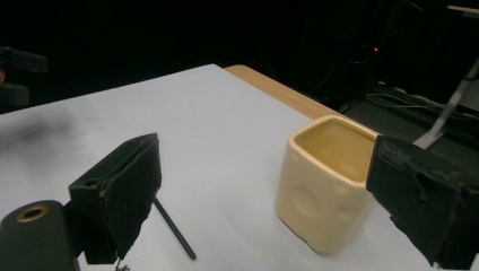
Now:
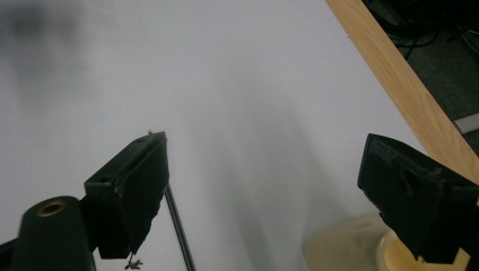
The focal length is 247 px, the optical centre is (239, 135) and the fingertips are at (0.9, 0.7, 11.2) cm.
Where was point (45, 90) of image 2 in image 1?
[49, 166]
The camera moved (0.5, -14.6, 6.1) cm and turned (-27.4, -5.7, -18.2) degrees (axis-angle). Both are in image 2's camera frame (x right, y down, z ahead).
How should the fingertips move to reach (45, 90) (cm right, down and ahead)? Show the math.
Same point in image 1: (49, 166)
Lens distortion: small
Without the rotation = (49, 166) rotated by (27.4, 5.7, 18.2) degrees = (86, -14)
Parallax in y = -14 - 90 = -104 px
Pixels from centre = -14 - 135 = -149 px
Depth = (focal length * move down - pixels from centre * move ahead) / parallax = (247 * (-14.6) - (-149) * 6.1) / (-104) = (-3606.2 - (-908.9)) / (-104) = -2697.3 / (-104) = 25.9 cm
Right of the camera ~ -20.5 cm
Down from the camera ~ -4.7 cm
From the fingertips = (right, down, depth) - fingertips = (-20.5, -4.7, 25.9) - (0.9, 0.7, 11.2) = (-21.4, -5.4, 14.7) cm
Between the fingers? no
